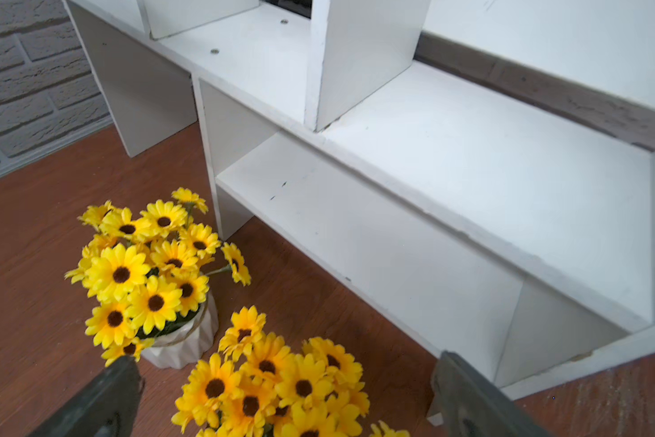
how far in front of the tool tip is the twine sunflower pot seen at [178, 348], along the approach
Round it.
~14 cm

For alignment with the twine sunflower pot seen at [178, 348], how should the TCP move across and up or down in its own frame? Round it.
left by 11 cm / down by 16 cm

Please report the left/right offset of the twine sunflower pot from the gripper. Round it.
left by 11 cm

